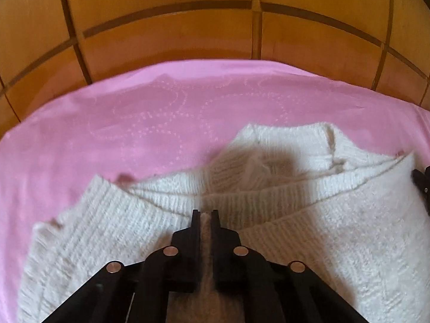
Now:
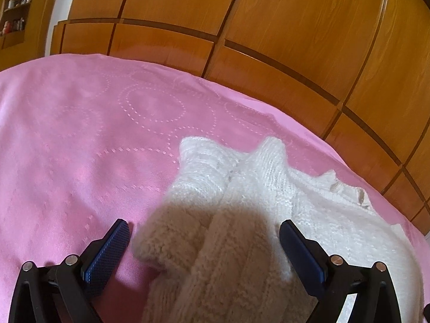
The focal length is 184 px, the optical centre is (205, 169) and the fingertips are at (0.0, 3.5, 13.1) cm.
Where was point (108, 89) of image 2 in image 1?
[4, 187]
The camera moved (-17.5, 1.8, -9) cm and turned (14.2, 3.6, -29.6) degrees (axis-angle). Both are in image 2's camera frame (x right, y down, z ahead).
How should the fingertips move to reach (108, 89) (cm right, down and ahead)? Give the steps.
Same point in image 1: (4, 187)
Lens distortion: too large to triangulate
Depth ≈ 24.1 cm
Right of the camera ≈ -15.3 cm
Down from the camera ≈ -12.7 cm
From the fingertips = (right, down, depth) − fingertips = (-15.3, -12.7, 24.1) − (0.0, 3.5, 13.1) = (-15.3, -16.2, 11.0) cm
Would the fingertips close on that exact spot? no
